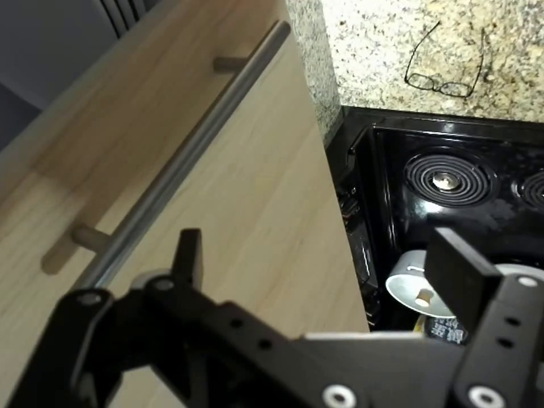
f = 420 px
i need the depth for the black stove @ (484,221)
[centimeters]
119.1
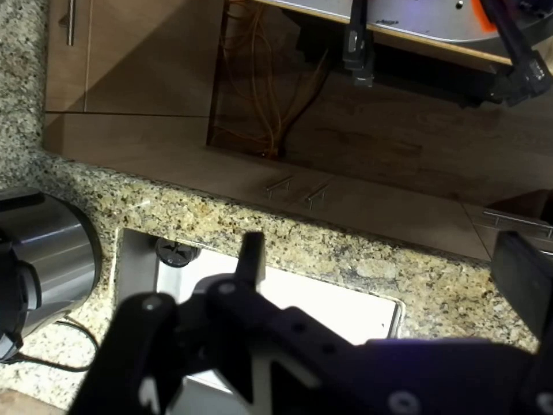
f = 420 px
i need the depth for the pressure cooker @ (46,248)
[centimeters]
67.3
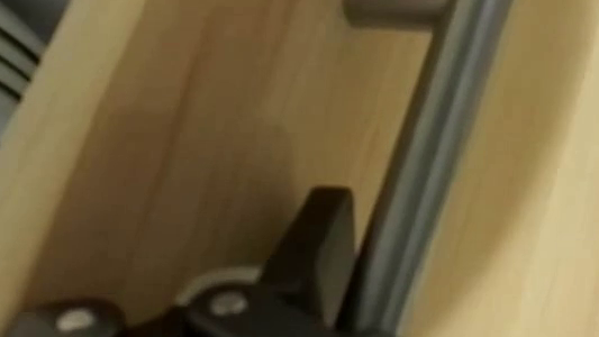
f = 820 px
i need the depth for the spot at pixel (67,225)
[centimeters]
12.0
